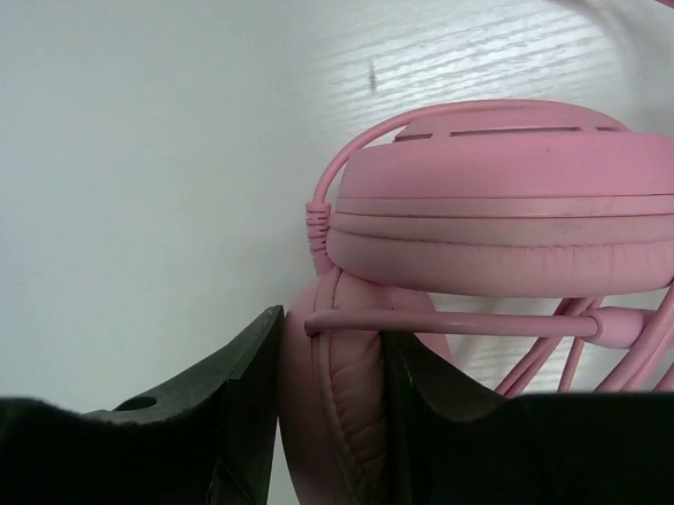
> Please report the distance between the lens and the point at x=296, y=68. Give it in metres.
The point at x=296, y=68 sits about 0.207 metres away.
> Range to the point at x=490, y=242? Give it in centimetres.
About 9.6 centimetres from the camera.
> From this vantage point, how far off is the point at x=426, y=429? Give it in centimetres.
The depth is 6.0 centimetres.
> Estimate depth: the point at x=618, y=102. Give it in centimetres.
The camera is 19.3 centimetres from the point at x=618, y=102.
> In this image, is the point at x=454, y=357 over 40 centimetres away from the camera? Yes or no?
No
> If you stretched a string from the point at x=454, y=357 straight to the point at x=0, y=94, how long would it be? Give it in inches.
The distance is about 10.2 inches.
